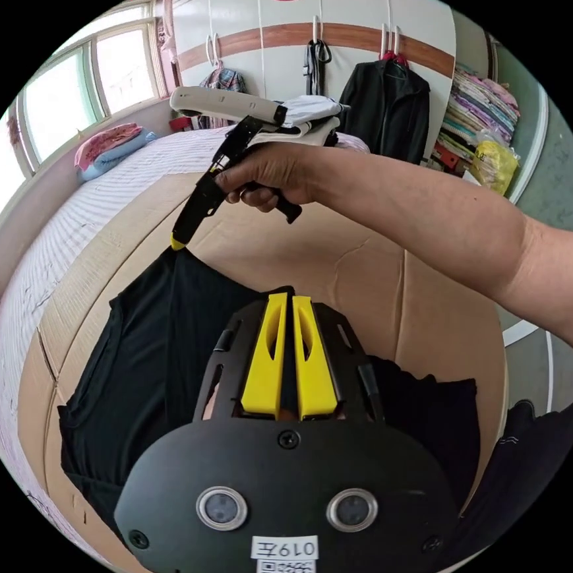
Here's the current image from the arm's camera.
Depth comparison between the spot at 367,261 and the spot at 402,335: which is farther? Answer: spot at 367,261
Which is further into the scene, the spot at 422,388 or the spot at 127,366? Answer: spot at 127,366
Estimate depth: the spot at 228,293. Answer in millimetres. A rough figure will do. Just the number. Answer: 275
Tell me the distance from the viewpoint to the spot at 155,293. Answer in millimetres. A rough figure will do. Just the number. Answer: 285
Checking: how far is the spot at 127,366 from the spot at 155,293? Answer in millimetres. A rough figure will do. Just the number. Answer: 137
